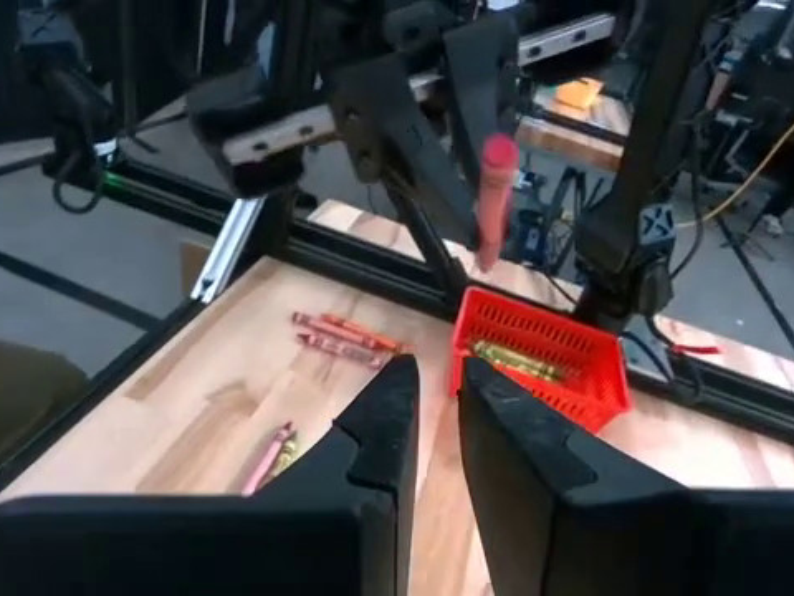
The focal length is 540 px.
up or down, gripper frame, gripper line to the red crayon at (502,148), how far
up: 42 mm
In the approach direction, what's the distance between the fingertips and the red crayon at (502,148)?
46 mm
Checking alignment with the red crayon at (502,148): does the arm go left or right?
right
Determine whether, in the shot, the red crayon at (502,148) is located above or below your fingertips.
above
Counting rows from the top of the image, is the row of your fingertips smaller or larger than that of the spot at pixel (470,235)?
larger
